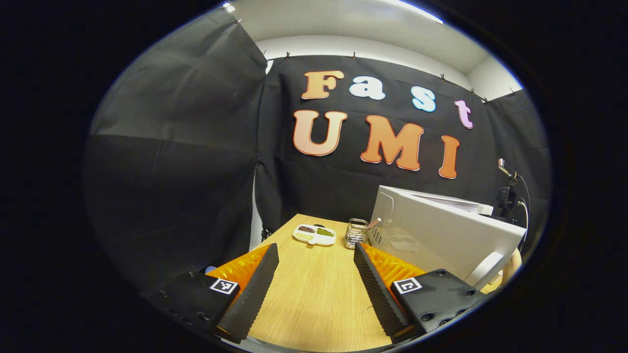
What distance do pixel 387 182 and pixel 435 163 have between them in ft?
1.17

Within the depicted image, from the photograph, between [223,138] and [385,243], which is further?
[223,138]

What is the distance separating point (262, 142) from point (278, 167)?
21.6cm

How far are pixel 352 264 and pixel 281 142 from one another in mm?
871

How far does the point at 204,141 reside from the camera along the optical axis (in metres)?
0.52

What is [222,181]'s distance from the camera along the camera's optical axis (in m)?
0.67

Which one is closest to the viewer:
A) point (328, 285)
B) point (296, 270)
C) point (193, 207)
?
point (328, 285)

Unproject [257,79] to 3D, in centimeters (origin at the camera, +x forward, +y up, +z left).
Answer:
(82.6, 78.3, 38.4)

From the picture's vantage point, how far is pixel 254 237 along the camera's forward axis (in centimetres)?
108.9

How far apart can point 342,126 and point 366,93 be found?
324mm

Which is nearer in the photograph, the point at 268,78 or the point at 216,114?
the point at 216,114

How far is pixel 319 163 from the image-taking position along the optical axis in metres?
0.89

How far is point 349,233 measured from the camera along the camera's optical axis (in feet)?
1.76

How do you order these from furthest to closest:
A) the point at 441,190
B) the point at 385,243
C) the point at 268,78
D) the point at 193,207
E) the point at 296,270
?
the point at 268,78
the point at 441,190
the point at 193,207
the point at 385,243
the point at 296,270

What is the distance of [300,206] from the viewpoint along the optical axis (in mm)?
969

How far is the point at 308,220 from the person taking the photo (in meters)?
0.76

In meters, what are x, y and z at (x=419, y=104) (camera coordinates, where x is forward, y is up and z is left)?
(0.736, 0.553, -0.689)

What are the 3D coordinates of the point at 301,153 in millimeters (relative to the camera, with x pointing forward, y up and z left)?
(909, 173, 65)

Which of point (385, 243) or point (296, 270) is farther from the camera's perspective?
point (385, 243)

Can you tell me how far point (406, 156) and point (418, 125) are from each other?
0.806 feet

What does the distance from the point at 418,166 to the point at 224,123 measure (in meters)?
1.07

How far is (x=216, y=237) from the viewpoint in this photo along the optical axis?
668 mm

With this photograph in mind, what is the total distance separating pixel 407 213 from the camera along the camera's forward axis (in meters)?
0.31
